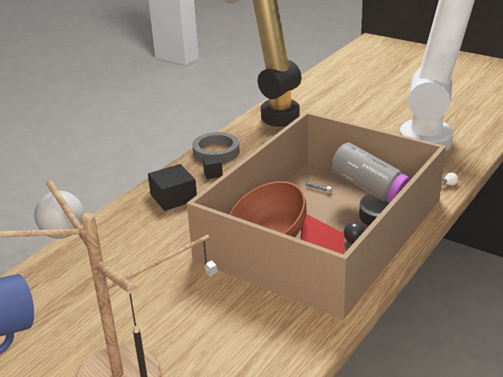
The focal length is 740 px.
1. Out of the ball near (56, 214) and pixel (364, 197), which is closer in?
The ball near (56, 214) is closer to the camera.
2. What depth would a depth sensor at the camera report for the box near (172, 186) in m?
It's 1.42 meters away.
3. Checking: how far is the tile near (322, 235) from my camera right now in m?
Its depth is about 1.27 meters.
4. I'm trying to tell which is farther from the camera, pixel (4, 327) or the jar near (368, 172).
That's the jar near (368, 172).
